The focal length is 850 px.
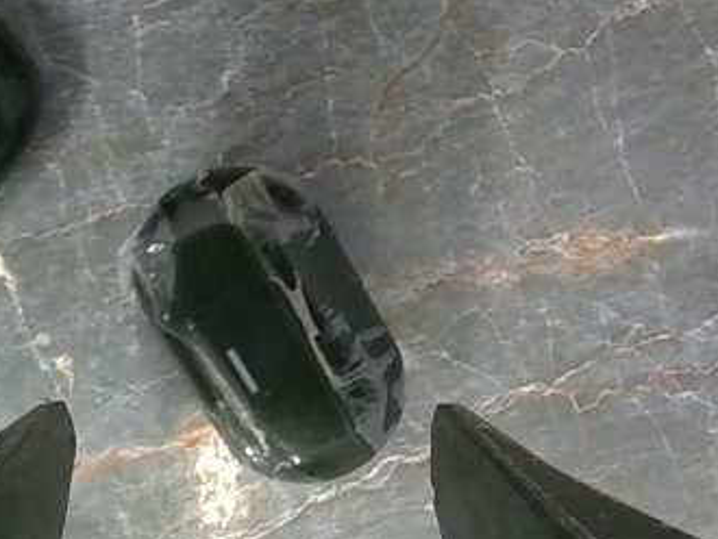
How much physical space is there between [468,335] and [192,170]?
70 millimetres

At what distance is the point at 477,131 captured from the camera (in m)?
0.179

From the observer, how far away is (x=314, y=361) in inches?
6.20

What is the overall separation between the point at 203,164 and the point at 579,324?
9.0 cm

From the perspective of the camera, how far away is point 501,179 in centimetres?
18.3

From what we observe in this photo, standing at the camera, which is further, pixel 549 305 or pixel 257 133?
pixel 549 305

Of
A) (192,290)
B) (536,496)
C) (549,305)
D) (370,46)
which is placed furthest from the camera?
(549,305)

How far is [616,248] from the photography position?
19.2 cm

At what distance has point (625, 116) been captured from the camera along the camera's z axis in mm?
185

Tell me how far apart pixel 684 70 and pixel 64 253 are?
133 mm

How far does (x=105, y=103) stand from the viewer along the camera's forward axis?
0.163 metres

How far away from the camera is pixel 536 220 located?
0.186 metres

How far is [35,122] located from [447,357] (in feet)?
0.325

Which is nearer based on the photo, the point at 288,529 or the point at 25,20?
the point at 25,20

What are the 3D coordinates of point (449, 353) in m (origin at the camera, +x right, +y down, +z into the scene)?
(0.020, 0.019, 0.190)

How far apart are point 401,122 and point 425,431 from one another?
0.069 metres

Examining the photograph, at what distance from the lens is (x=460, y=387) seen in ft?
0.632

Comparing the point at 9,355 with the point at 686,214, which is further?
the point at 686,214

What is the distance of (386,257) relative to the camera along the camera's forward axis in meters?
0.182

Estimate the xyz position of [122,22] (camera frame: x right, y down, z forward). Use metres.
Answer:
(-0.045, -0.047, 0.160)

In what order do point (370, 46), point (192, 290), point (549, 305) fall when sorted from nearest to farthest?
1. point (192, 290)
2. point (370, 46)
3. point (549, 305)

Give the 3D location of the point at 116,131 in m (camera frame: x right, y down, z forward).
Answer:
(-0.048, -0.027, 0.165)
